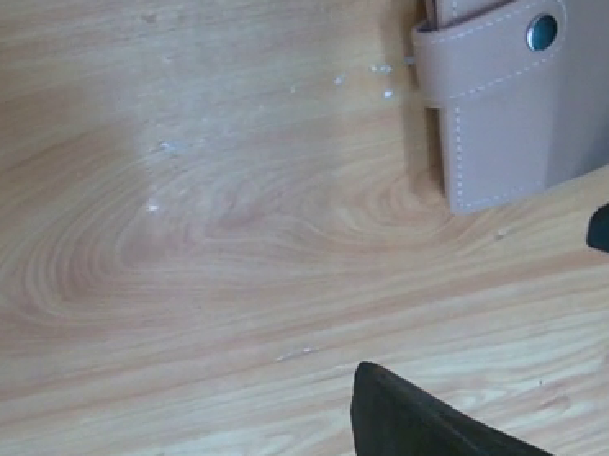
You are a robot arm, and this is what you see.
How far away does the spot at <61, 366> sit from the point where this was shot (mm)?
206mm
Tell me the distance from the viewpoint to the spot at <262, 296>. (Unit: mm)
231mm
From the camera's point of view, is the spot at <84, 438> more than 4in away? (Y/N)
Y
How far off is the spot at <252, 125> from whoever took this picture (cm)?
21cm
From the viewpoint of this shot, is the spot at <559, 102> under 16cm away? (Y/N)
N
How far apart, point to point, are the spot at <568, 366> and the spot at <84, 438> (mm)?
201mm
